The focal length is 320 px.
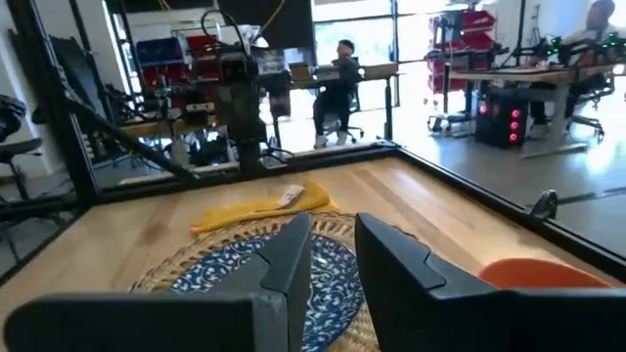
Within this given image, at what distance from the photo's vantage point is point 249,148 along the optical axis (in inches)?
28.50

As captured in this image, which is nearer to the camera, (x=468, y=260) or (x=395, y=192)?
(x=468, y=260)

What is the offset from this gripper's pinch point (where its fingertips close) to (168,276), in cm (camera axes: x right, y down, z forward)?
(-19.0, 10.6, 28.6)

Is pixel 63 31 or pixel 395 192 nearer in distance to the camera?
pixel 395 192

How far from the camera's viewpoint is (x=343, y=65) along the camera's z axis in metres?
3.300

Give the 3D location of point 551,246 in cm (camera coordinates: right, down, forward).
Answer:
(28.6, 8.4, 37.8)

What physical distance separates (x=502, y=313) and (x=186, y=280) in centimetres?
37.1

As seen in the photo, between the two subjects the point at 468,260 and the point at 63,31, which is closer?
the point at 468,260

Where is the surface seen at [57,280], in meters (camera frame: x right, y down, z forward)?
(-0.347, 0.141, 0.428)

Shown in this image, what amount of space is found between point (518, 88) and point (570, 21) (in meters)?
0.897

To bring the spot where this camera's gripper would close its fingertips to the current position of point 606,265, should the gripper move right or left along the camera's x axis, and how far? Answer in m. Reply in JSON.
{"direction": "right", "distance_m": 0.296}

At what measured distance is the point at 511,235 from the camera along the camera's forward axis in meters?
0.408

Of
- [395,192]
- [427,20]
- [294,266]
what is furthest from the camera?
[427,20]

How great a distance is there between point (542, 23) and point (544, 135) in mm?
1278

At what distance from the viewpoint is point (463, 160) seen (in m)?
3.160

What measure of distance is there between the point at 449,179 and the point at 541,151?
128.39 inches

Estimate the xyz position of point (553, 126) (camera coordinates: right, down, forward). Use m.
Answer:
(2.426, -0.503, 3.180)

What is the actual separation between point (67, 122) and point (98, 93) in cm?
194.8

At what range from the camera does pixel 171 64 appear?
10.843ft

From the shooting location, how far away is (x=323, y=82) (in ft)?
10.702

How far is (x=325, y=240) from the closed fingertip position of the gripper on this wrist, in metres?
0.290

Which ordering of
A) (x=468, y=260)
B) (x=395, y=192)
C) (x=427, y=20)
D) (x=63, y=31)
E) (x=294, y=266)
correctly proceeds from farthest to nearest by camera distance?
(x=427, y=20), (x=63, y=31), (x=395, y=192), (x=468, y=260), (x=294, y=266)

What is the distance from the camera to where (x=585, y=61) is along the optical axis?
2998mm

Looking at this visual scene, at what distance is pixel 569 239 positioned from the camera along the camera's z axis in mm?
368

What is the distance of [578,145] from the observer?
3139 mm

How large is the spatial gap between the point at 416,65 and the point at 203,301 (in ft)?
16.038

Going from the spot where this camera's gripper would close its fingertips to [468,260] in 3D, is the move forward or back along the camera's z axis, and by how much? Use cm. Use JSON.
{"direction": "forward", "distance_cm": 25.9}
